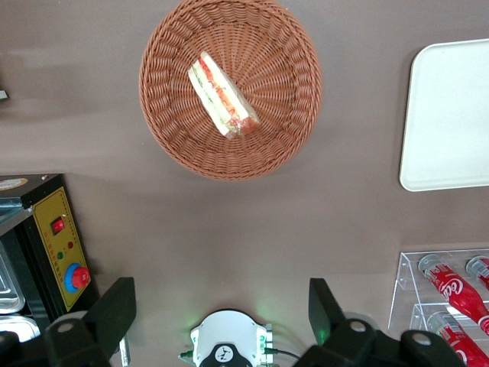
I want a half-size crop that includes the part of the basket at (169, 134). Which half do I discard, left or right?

right

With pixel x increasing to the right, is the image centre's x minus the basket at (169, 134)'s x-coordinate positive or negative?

positive

